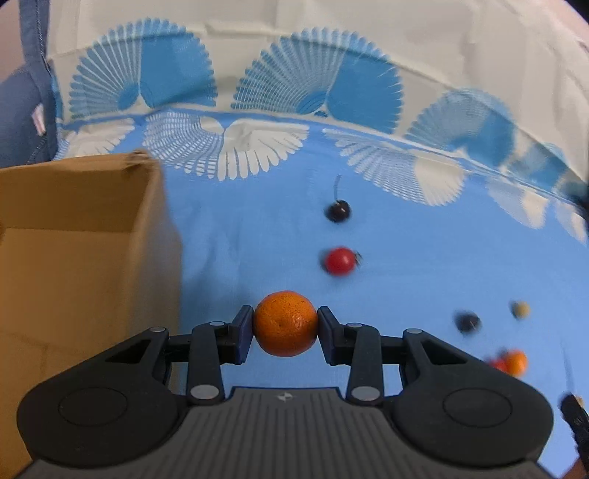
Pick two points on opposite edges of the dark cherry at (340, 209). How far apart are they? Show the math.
True span ~ 3.0 cm
Edge pixels: (328, 219), (348, 204)
Span in pixels = sqrt((348 - 328)**2 + (219 - 204)**2) = 25 px
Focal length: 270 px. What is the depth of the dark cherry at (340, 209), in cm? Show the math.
Depth = focal length * true span / span in pixels = 270 * 3.0 / 25 = 32.4 cm
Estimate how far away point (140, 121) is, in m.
0.37
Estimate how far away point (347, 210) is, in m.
0.32
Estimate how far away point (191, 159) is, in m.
0.34
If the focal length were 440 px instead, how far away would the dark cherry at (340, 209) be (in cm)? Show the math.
Depth = focal length * true span / span in pixels = 440 * 3.0 / 25 = 52.8 cm
